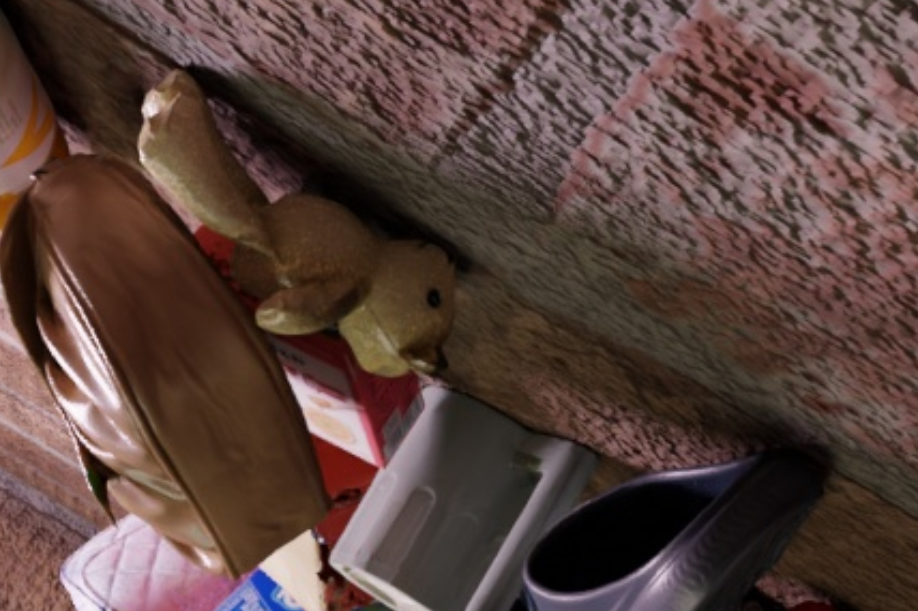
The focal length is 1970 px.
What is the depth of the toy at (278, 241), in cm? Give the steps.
Edge pixels: (137, 139), (442, 349)
Actual size: about 14.6 cm
Size in pixels = sqrt((442 - 137)^2 + (349 - 139)^2) = 370 px
Depth = focal length * actual size / size in pixels = 1970 * 14.6 / 370 = 77.7 cm
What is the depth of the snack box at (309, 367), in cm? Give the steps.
Edge pixels: (194, 233), (420, 393)
Actual size: about 13.4 cm
Size in pixels = sqrt((420 - 194)^2 + (393 - 233)^2) = 277 px
Depth = focal length * actual size / size in pixels = 1970 * 13.4 / 277 = 95.3 cm
